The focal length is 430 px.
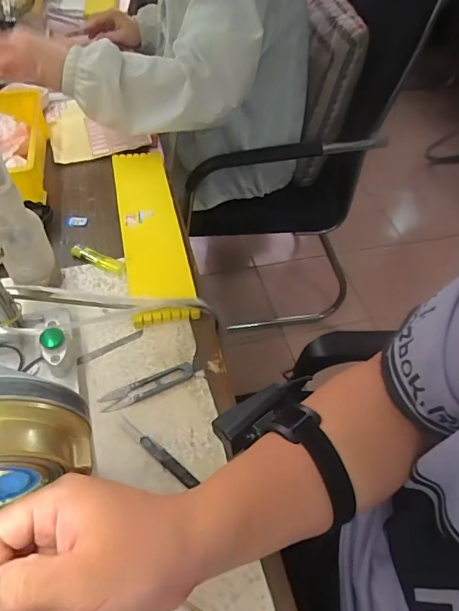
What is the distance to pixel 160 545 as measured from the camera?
23.8cm

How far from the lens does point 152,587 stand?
226 mm

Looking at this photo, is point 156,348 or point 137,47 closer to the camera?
point 156,348

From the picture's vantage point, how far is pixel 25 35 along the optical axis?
1.970 ft

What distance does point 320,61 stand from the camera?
0.947 m

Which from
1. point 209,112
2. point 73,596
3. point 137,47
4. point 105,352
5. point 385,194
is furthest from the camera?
point 385,194

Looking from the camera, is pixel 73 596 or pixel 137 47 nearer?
pixel 73 596

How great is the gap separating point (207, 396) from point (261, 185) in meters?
0.678

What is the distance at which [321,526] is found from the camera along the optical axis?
308 mm

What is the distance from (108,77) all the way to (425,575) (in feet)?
2.314

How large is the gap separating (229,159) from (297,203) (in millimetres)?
242

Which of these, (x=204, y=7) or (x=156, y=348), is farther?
(x=204, y=7)

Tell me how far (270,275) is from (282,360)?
0.334 m

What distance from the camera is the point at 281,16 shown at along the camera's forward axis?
31.39 inches

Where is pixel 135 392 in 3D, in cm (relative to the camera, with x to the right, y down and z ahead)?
(-10.1, 9.4, 45.8)

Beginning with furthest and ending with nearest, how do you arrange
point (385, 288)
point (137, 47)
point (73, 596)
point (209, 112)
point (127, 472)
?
point (385, 288), point (137, 47), point (209, 112), point (127, 472), point (73, 596)

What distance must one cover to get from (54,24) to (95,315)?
0.912 m

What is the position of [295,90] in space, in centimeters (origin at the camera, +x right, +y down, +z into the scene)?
(15.1, -49.0, 97.3)

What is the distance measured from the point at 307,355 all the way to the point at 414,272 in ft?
4.462

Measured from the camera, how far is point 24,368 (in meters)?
0.448

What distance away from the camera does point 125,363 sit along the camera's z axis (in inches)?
18.98

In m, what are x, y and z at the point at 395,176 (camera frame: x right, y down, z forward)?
(0.794, -0.617, 2.044)

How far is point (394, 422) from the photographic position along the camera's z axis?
347 mm
